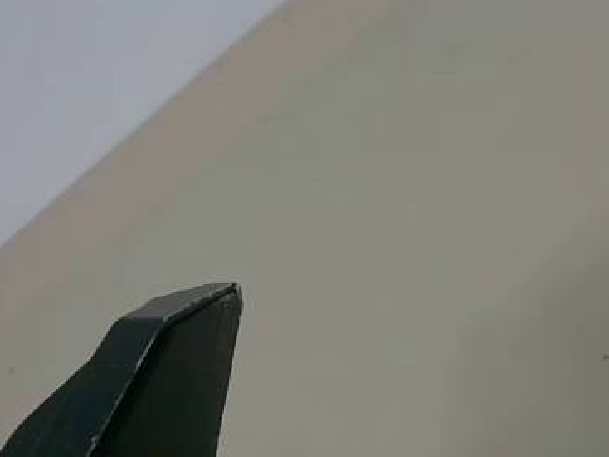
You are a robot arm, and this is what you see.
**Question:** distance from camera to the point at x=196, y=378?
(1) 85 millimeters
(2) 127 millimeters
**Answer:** 1

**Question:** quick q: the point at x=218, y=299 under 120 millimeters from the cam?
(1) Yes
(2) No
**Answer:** 1

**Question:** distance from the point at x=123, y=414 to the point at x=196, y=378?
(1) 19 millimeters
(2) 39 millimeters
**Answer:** 1

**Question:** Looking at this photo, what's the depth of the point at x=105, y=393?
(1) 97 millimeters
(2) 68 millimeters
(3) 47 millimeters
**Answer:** 2

